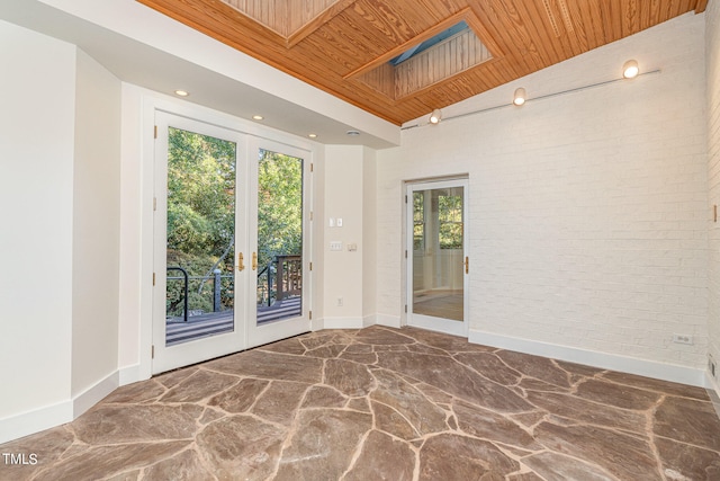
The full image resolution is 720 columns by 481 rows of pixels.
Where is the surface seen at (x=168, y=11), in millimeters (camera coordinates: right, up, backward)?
(-1432, 1705, -2355)

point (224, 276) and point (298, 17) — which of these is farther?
point (224, 276)

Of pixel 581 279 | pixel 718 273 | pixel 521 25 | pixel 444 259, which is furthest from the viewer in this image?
pixel 444 259

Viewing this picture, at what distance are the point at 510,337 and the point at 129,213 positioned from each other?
4.30 meters

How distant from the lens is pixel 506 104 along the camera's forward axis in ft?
12.7

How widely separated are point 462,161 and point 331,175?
1.87 meters

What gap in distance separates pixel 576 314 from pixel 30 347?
476 centimetres

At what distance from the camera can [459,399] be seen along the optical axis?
2.62 meters

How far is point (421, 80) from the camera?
12.6 ft

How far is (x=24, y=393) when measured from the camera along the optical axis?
2.13 m

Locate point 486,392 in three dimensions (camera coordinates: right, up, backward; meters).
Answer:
(1.10, -1.32, -2.74)

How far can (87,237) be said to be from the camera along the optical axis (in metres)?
2.46

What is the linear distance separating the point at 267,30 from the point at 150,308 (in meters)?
2.73

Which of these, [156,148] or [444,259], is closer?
[156,148]

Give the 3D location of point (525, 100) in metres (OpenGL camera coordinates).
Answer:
(1.95, 1.64, -3.72)

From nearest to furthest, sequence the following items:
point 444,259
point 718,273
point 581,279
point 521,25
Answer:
point 718,273 < point 521,25 < point 581,279 < point 444,259

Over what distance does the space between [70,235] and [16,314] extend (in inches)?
23.3

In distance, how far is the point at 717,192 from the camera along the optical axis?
2498 mm

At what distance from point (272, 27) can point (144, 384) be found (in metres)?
3.35

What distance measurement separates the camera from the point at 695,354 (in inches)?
112

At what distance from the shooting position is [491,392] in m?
2.74

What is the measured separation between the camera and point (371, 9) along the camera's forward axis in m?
2.55

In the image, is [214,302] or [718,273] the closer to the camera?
[718,273]
